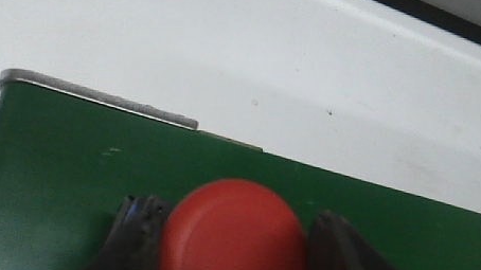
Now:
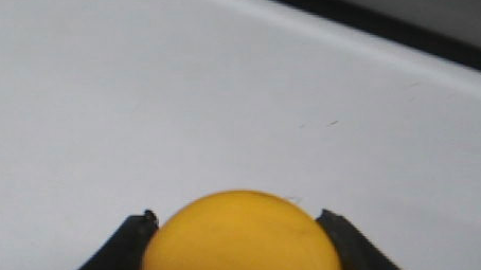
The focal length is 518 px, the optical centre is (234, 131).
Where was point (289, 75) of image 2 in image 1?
out of view
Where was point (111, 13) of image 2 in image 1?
out of view
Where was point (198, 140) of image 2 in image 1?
out of view
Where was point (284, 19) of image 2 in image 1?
out of view
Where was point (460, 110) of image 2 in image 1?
out of view
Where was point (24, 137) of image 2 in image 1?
out of view
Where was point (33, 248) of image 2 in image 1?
out of view
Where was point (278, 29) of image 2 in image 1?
out of view
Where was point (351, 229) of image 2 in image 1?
on the gripper
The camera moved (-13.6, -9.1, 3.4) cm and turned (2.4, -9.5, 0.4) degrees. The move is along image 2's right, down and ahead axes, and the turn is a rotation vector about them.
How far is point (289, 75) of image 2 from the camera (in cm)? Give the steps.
Same point in image 1: out of view, so can't triangulate
Depth by eye ≈ 29.0 cm
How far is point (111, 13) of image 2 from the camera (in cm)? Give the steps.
Same point in image 1: out of view, so can't triangulate
Depth by eye ≈ 27.8 cm
